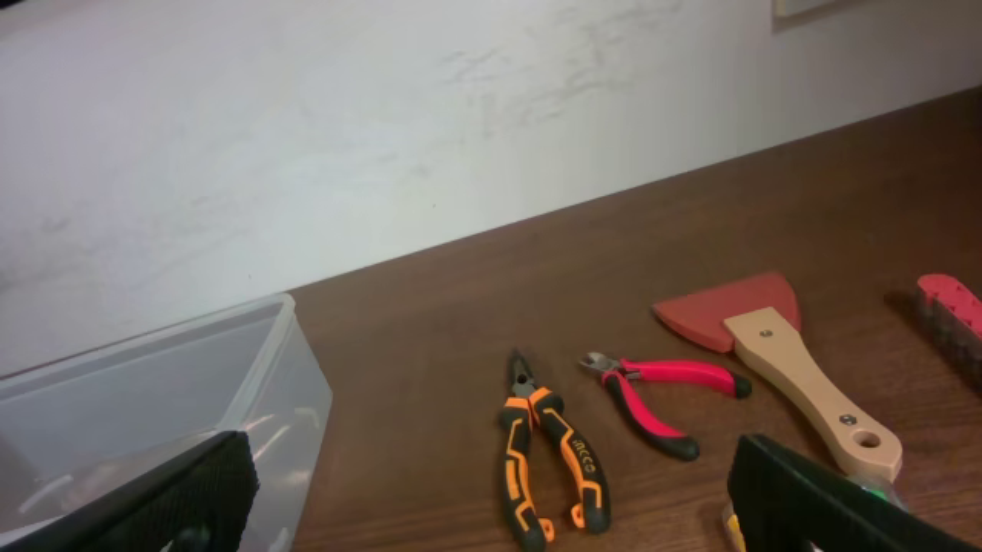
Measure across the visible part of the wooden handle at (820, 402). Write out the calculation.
Physical span ≈ 12.9 cm
Opposite edges: (738, 315), (894, 480)
Span in the image = √((894 − 738)² + (480 − 315)²) = 227 px
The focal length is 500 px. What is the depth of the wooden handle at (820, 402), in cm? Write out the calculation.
Distance = focal length × physical span / span in the image = 500 × 12.9 / 227 = 28.4 cm
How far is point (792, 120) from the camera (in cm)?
58.5
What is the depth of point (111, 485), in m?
0.426
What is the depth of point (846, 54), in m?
0.551
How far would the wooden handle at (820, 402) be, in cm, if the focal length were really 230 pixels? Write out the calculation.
Distance = focal length × physical span / span in the image = 230 × 12.9 / 227 = 13.1 cm
